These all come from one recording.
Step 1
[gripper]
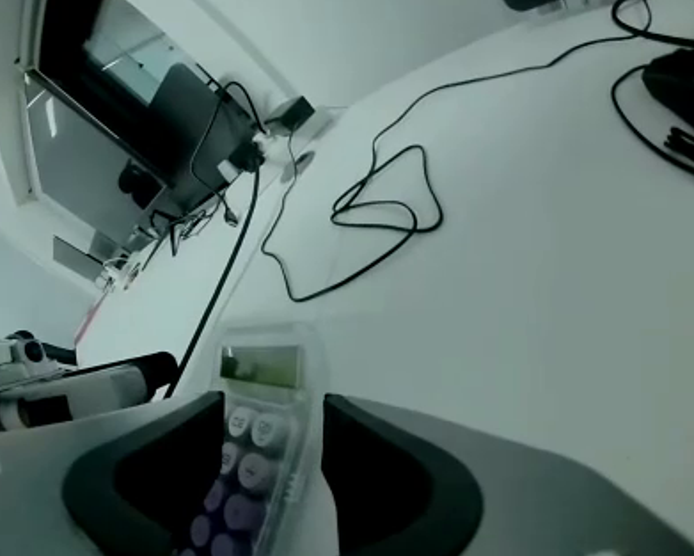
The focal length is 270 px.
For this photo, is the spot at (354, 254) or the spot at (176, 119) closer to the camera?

The spot at (354, 254) is nearer.

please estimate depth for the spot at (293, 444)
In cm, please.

About 13.4 cm.

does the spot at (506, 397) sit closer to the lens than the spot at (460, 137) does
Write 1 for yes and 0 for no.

1

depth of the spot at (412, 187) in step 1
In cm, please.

Depth: 20.8 cm.

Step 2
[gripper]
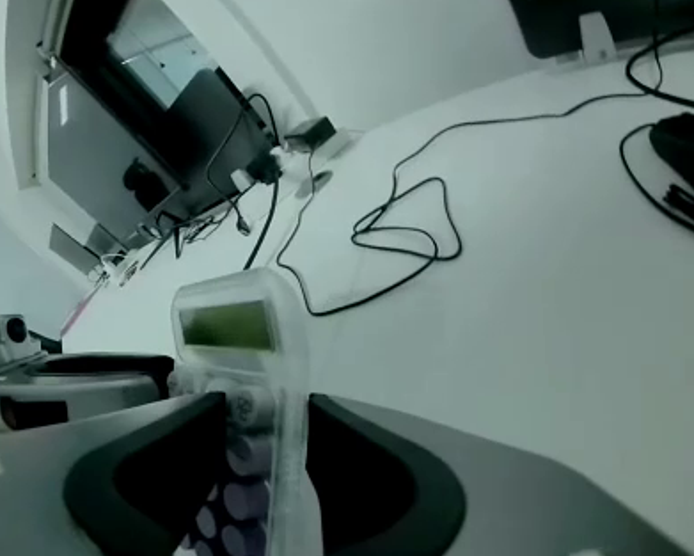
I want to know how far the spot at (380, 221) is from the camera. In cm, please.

It's roughly 25.6 cm from the lens.

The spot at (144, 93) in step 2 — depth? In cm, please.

I'd say 67.6 cm.

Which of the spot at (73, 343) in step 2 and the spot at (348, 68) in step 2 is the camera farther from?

The spot at (73, 343) in step 2.

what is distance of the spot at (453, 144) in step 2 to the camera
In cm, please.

28.1 cm from the camera.

